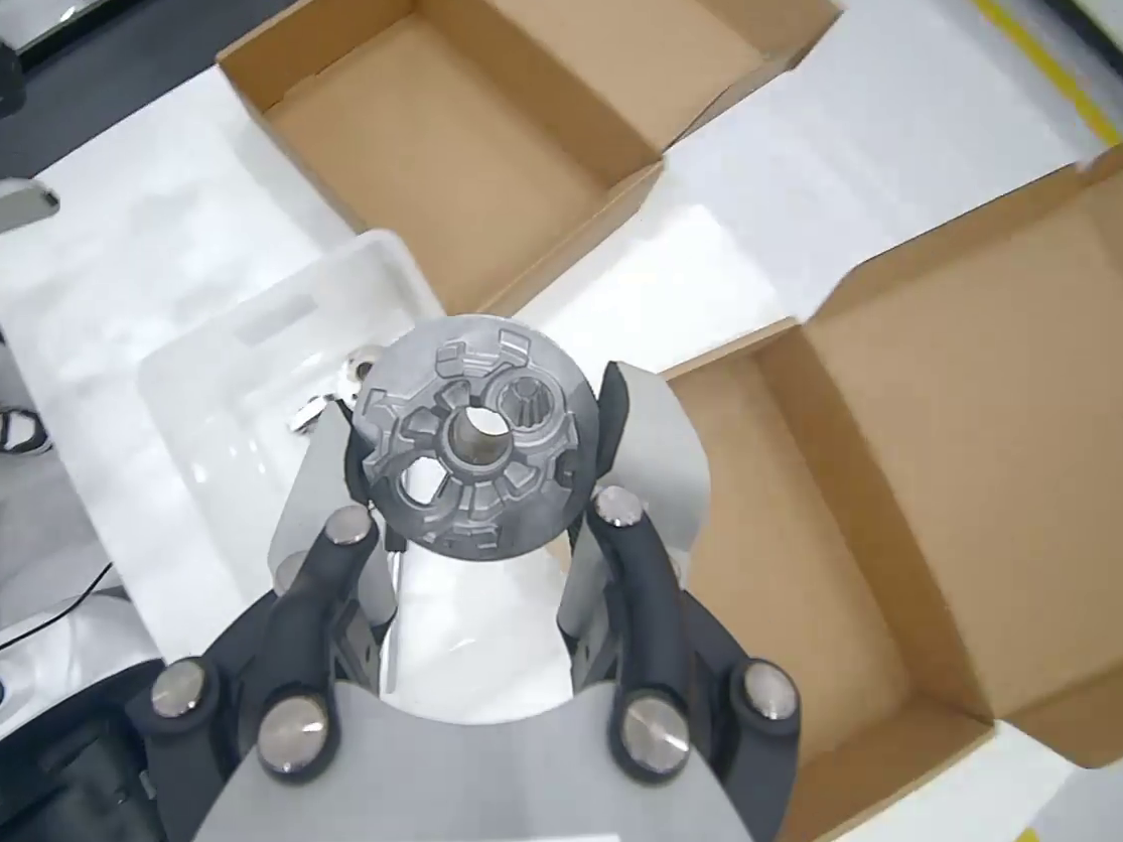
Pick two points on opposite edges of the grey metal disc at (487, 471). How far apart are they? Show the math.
Physical size: about 5.9 cm
Edges: (452, 317), (507, 557)
Size in pixels = sqrt((507 - 452)^2 + (557 - 317)^2) = 246 px
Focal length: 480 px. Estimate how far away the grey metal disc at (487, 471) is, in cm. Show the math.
Depth = focal length * physical size / size in pixels = 480 * 5.9 / 246 = 11.5 cm
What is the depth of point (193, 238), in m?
0.43
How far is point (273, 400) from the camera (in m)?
0.40
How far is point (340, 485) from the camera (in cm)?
9.6
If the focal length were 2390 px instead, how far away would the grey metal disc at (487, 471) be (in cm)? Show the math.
Depth = focal length * physical size / size in pixels = 2390 * 5.9 / 246 = 57.3 cm
